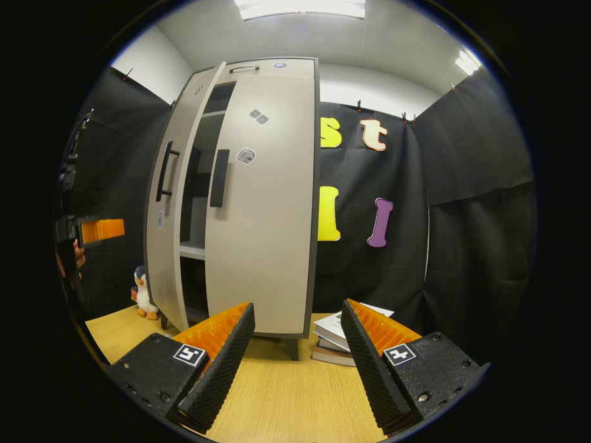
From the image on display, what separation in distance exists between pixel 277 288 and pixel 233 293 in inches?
3.84

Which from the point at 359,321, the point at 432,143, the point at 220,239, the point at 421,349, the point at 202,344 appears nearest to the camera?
the point at 421,349

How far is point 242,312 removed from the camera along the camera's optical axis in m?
0.127

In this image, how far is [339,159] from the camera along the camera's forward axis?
946 mm

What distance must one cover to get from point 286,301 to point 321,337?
18.3 centimetres

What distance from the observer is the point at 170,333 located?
1.306 ft

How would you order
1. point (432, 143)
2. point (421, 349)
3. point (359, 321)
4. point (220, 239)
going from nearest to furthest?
point (421, 349) → point (359, 321) → point (220, 239) → point (432, 143)

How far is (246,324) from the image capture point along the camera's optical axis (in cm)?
11.8

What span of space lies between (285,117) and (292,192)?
8.71 inches

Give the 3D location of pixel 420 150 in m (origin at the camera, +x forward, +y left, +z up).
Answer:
(0.977, -0.830, 0.566)

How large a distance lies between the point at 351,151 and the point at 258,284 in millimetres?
907

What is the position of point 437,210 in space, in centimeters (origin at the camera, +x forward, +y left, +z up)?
(88.7, -83.5, 9.9)

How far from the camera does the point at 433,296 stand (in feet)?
2.693

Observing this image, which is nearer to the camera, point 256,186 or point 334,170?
point 256,186

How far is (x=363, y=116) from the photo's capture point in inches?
38.36

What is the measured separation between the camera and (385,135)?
0.981m

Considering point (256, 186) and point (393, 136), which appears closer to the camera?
point (256, 186)

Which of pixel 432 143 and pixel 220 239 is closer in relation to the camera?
pixel 220 239

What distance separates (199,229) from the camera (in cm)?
71.6

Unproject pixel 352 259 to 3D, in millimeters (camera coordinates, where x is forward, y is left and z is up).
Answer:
(947, -294, -217)

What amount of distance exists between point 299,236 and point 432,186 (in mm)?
1021

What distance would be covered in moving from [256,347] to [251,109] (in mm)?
732

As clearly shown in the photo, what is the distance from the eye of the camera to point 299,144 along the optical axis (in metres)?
0.397
